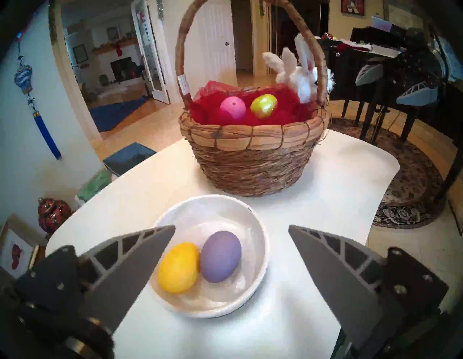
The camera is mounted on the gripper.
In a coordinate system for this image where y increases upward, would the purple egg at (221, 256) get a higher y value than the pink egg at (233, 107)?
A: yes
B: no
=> B: no
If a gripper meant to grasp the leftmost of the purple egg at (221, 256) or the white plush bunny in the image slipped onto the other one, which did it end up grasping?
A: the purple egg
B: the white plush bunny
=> B: the white plush bunny
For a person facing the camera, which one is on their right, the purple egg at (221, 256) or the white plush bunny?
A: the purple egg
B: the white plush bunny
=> A: the purple egg
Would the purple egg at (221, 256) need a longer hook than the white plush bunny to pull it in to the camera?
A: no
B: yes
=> A: no
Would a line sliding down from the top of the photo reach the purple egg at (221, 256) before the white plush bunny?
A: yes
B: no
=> B: no
